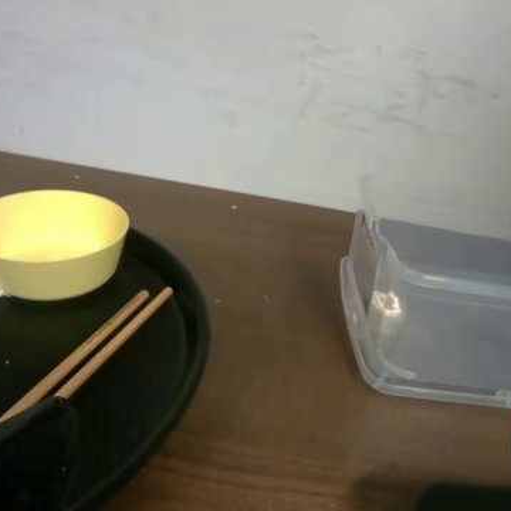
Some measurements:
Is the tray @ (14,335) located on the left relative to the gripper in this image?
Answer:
Yep
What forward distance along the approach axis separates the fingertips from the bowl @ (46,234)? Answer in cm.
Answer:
30.7 centimeters forward.
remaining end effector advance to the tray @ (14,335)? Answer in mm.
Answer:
Approx. 197 millimeters.
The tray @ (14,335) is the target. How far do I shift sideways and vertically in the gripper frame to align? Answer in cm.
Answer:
The gripper should go 19.8 centimeters left and 11.6 centimeters down.
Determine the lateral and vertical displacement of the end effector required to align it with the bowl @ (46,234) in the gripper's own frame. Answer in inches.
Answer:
It's 8.8 inches left and 3.3 inches down.
